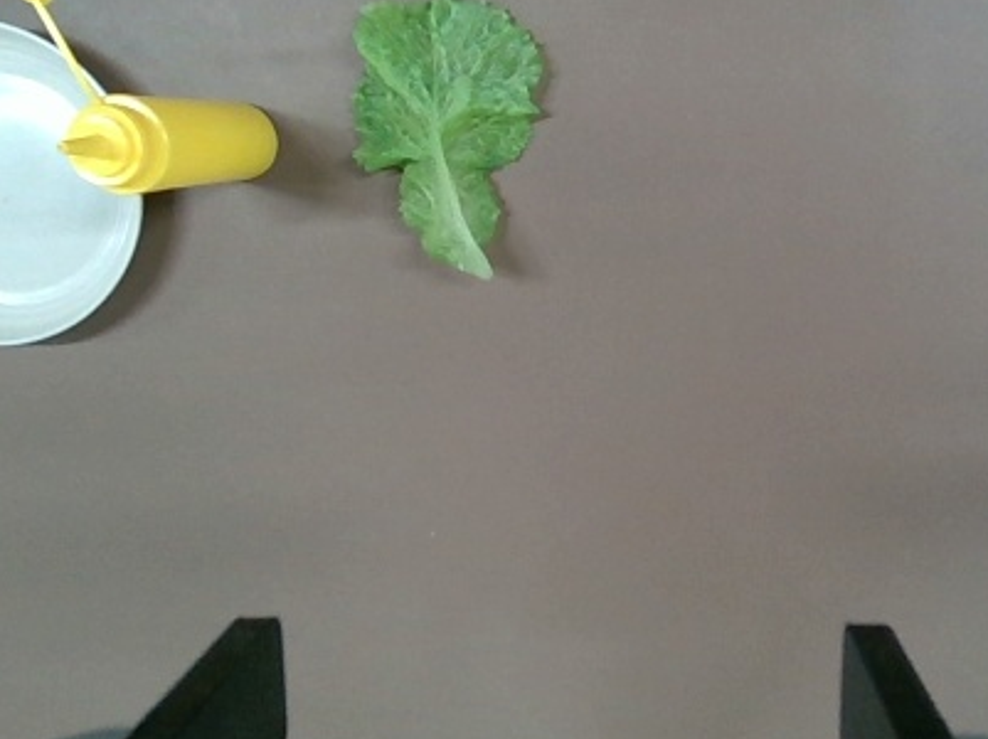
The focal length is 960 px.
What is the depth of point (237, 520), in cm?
63.0
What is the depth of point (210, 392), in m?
0.616
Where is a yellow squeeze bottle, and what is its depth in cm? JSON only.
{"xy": [126, 141], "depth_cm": 44.0}
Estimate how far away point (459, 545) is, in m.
0.628
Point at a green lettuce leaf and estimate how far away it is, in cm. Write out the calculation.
Position in the image: (444, 109)
Endpoints: (360, 135), (530, 135)
Span in the image = 530 - 360 = 170 px
Real span ≈ 10.3 cm
Depth = focal length × real span / span in the image = 960 × 10.3 / 170 = 58.2 cm
